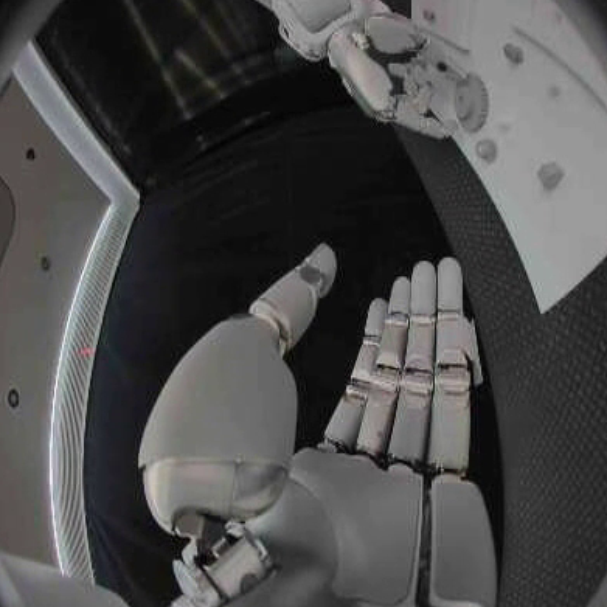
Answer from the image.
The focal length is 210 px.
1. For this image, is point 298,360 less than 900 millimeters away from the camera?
yes
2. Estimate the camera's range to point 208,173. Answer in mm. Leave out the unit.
1210
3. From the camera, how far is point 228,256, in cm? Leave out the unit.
89.1
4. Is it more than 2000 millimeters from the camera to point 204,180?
no
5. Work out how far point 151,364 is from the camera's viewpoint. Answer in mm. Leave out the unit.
811
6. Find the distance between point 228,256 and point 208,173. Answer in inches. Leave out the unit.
26.3
